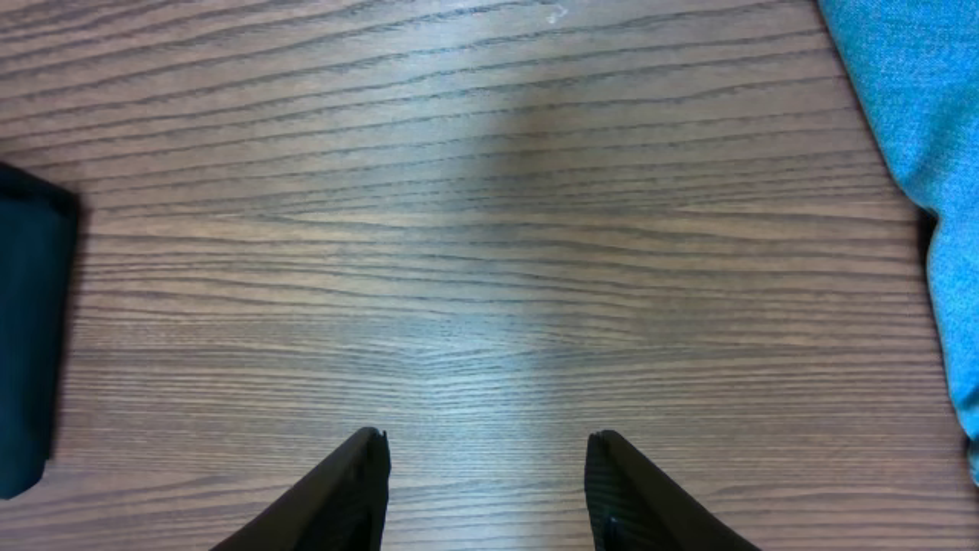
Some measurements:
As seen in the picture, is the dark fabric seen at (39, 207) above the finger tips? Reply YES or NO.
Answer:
YES
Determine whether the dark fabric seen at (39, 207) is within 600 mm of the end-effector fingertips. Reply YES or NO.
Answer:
YES
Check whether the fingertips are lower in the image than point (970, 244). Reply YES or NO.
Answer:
YES
